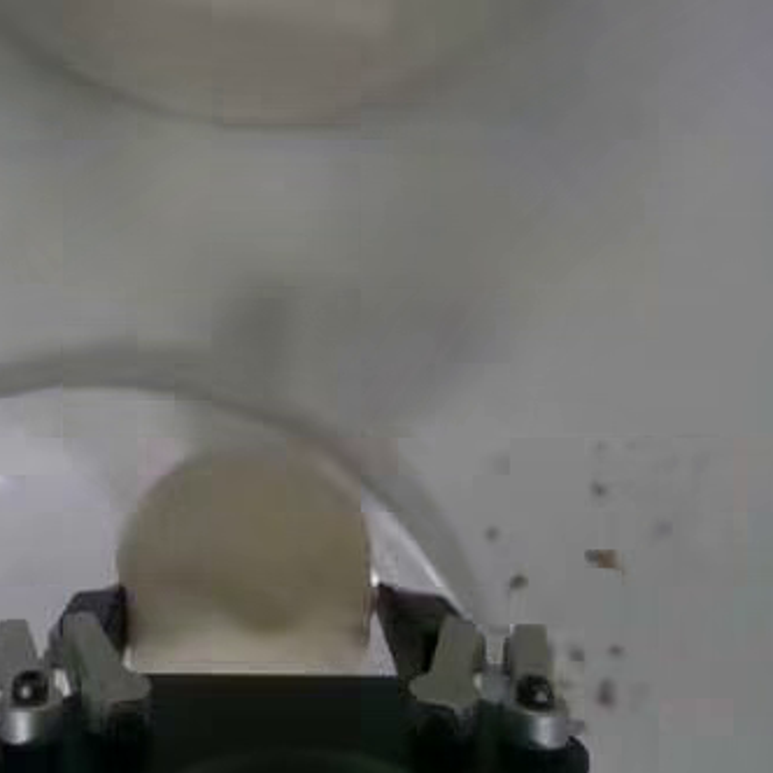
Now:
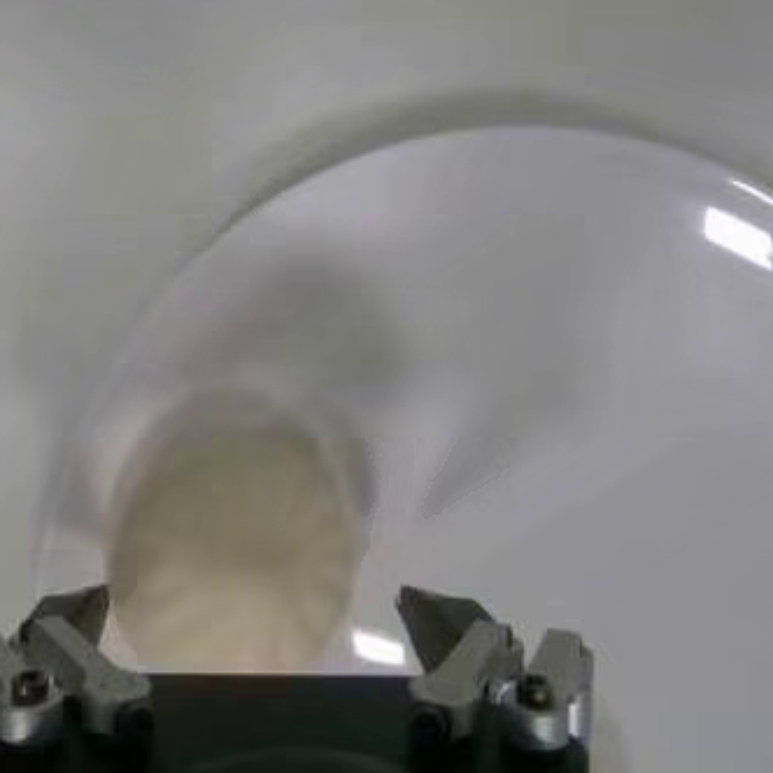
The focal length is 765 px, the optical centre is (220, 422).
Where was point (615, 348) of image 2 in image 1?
hidden
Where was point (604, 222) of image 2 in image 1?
[149, 461]
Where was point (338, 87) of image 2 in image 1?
out of view
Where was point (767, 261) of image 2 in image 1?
hidden
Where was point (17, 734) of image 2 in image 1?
on the gripper
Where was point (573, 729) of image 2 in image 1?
on the gripper
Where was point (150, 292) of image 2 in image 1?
out of view
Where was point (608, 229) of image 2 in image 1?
[154, 466]
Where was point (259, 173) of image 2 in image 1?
out of view
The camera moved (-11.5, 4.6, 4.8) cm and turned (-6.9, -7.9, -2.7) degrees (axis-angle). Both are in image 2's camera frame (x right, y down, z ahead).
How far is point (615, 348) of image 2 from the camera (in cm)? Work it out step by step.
Match in image 1: hidden, so can't triangulate
Estimated depth: about 26.5 cm
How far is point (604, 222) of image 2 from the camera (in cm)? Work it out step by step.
Match in image 1: (149, 461)
Lens distortion: small
Without the rotation = (149, 461) rotated by (6.9, 7.9, 2.7) degrees = (255, 368)
Parallax in x = 255 - 604 = -349 px
Pixels from centre = 255 - 220 = 35 px
Depth = (focal length * move right - pixels from centre * move ahead) / parallax = (765 * (-11.5) - 35 * 4.8) / (-349) = (-8797.5 - 168) / (-349) = -8965.5 / (-349) = 25.7 cm
